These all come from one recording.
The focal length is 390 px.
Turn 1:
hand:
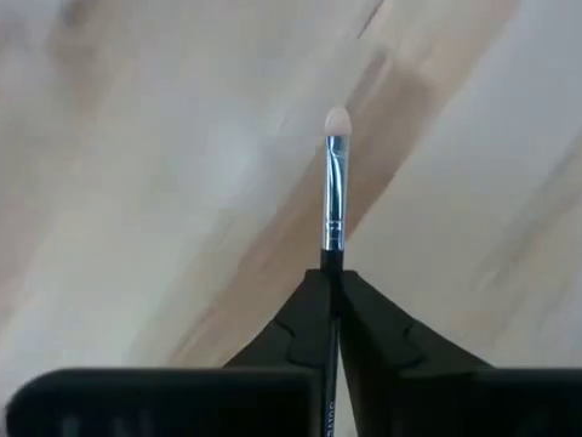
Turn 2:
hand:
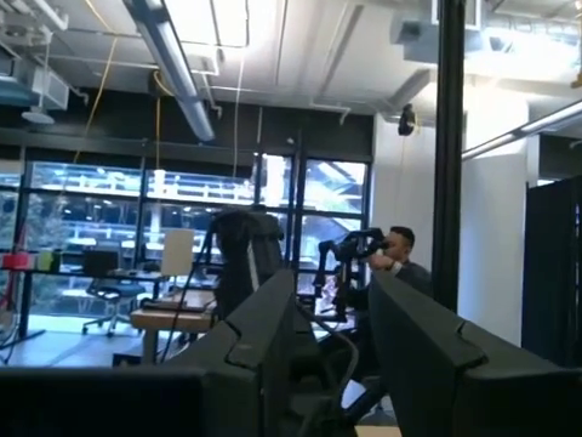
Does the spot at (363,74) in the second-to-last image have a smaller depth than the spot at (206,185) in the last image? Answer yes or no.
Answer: Yes
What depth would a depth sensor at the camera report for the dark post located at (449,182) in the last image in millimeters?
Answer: 663
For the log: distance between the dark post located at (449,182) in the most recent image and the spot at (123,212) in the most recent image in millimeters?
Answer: 4322
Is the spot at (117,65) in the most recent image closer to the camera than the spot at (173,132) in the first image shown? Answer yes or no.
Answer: No
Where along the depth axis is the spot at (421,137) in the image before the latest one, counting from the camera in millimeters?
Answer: 141
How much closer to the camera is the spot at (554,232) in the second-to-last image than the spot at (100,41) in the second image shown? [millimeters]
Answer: 3722
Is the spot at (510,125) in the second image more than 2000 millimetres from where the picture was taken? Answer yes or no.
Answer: Yes
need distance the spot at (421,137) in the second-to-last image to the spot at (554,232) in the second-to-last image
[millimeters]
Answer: 60
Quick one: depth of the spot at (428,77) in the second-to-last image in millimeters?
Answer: 139
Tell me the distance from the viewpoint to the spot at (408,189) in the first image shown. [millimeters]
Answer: 143
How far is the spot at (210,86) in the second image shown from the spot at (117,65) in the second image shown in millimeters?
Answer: 1006
